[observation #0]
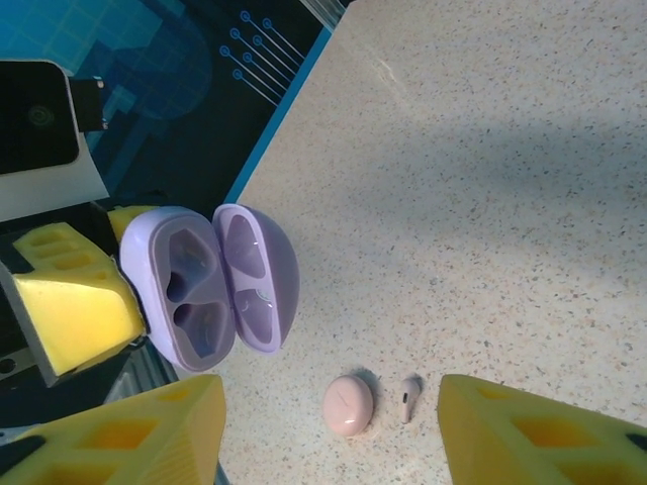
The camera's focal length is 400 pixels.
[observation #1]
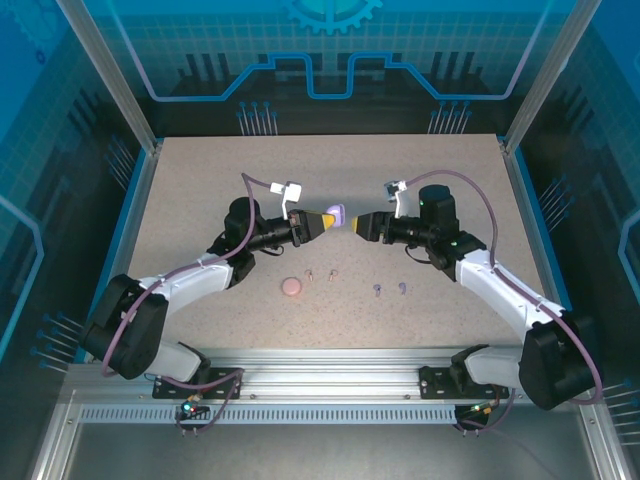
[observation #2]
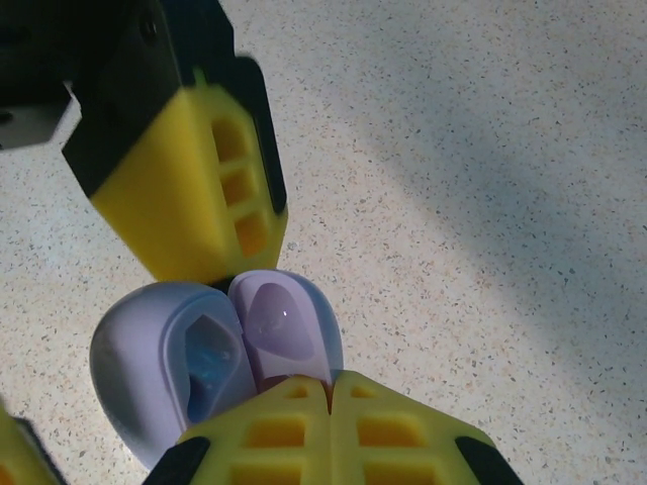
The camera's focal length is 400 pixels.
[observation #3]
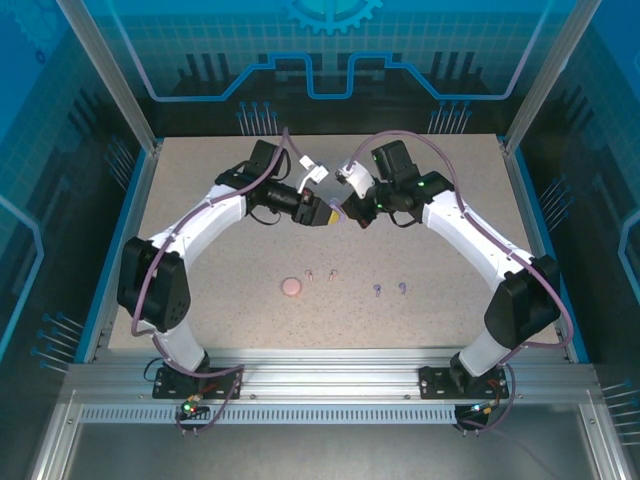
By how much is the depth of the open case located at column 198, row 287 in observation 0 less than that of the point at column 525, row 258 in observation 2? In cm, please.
19.8 cm.
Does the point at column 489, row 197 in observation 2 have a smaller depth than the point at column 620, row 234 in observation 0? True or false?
False.
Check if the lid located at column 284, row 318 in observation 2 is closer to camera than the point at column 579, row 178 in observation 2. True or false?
True.
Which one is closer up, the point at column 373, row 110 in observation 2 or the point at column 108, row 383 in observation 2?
The point at column 108, row 383 in observation 2.
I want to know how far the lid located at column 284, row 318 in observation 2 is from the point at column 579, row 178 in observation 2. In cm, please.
33.2 cm.
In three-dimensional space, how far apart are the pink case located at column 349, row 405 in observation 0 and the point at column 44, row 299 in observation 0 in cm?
26.1 cm.
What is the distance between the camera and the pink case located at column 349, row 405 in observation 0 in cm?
32.6 cm.
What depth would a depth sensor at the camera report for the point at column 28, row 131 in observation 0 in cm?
14.9 cm.
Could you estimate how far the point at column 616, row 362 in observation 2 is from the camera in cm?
27.8 cm.
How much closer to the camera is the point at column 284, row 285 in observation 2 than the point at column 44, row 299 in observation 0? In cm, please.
3.3 cm.
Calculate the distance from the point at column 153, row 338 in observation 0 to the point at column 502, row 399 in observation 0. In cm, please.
9.3 cm.
